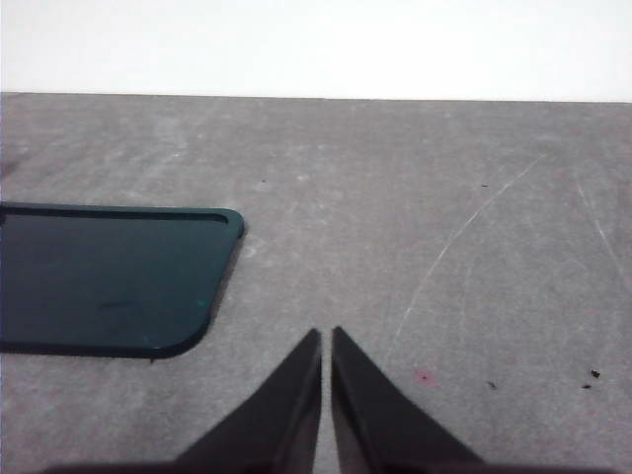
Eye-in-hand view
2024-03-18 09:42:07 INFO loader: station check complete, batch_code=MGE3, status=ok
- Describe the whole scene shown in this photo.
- A mottled grey surface with a few pale scratches and small marks stretches back to a plain, bright white background. A dark, shallow tray with rounded corners lies on the left, cut off by the photo's edge. Blurry dark gripper fingers point up from the bottom.
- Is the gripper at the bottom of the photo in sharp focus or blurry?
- Blurry
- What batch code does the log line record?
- MGE3
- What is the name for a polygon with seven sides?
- A heptagon
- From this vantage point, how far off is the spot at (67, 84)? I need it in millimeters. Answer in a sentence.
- Relative to the camera, the spot at (67, 84) sits at a depth of 693mm.
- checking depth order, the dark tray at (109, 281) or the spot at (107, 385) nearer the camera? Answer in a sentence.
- From the camera's viewpoint, the closer of the dark tray at (109, 281) and the spot at (107, 385) is the spot at (107, 385).
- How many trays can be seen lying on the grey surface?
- There is one tray on the surface.
